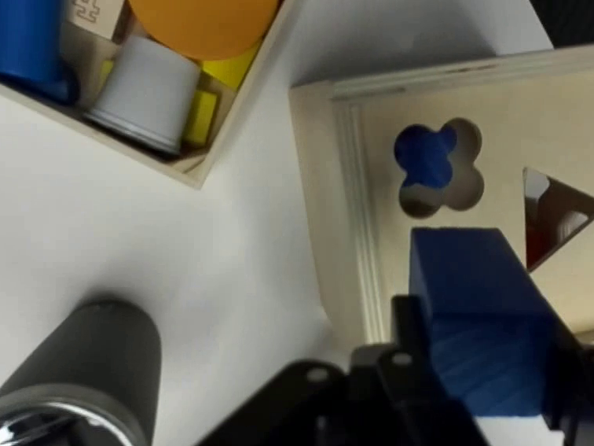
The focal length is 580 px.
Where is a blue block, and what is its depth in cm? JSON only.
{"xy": [488, 314], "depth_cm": 14.2}
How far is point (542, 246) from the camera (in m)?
0.286
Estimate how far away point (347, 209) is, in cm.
24.2
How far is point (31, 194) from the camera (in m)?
0.319
